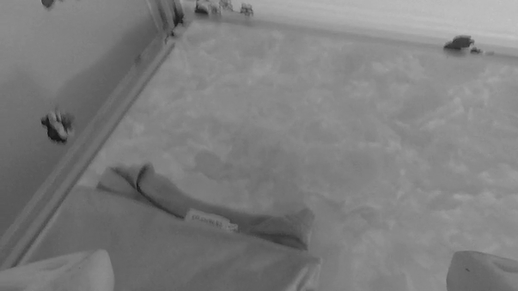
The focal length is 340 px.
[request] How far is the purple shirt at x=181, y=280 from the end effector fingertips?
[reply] 16.8 centimetres
